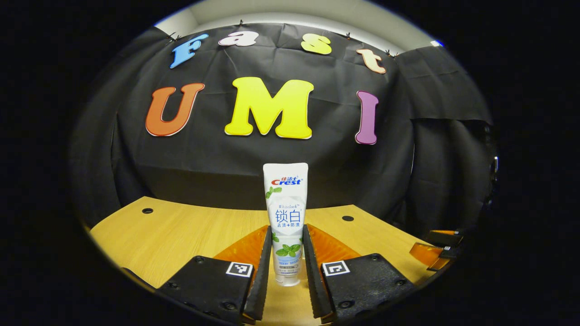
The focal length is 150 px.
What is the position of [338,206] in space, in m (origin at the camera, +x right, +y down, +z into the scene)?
(0.258, 0.230, 0.661)

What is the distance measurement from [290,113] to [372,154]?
1.459 feet

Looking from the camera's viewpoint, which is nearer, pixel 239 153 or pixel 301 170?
pixel 301 170

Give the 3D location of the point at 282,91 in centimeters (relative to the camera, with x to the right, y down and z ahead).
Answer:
(-1.7, -35.2, 53.3)

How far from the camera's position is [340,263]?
2.53 inches

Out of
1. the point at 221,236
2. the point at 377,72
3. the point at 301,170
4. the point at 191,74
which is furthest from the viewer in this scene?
the point at 377,72

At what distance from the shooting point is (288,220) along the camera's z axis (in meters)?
0.125

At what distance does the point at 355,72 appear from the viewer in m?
0.553

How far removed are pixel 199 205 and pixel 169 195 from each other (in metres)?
0.153

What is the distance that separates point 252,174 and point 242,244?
1.470 ft

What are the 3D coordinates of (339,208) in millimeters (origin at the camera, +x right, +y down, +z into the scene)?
(255, 232, 644)

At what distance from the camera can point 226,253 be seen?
8.1 cm

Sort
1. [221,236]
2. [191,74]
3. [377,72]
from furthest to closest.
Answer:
1. [377,72]
2. [191,74]
3. [221,236]

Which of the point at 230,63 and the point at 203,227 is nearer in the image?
the point at 203,227

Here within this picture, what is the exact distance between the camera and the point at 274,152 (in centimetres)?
55.0

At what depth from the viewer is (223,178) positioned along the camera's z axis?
510mm

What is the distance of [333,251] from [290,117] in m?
0.550

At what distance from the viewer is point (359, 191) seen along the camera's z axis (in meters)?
0.643

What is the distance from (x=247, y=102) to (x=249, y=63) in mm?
247

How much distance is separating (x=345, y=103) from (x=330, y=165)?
0.345m

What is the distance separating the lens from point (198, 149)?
475 mm

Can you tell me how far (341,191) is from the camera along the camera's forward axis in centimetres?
64.1
